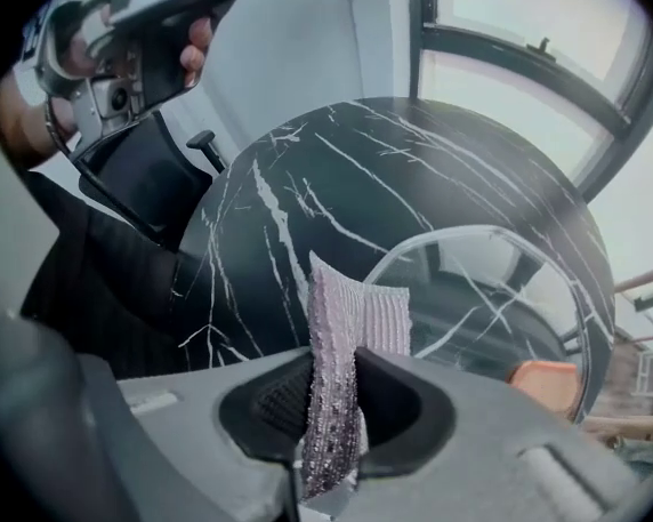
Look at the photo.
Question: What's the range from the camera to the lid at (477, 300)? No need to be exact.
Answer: 13 cm

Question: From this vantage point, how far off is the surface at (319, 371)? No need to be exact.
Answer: 8 cm

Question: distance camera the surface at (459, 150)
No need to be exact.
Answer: 21 cm

